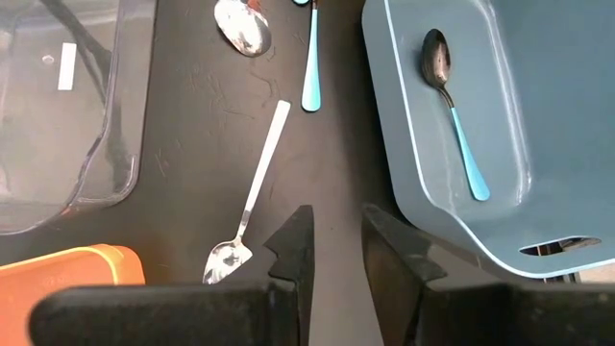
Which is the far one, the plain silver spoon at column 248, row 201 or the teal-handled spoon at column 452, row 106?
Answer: The teal-handled spoon
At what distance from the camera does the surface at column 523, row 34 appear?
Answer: 31 centimetres
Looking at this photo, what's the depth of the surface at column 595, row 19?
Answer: 25 centimetres
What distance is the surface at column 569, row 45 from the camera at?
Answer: 27 centimetres
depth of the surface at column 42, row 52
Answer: 25 centimetres
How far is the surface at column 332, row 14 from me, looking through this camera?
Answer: 30 centimetres
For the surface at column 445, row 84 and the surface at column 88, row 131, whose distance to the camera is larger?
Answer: The surface at column 445, row 84
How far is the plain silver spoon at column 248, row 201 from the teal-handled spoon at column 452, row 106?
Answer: 22 centimetres
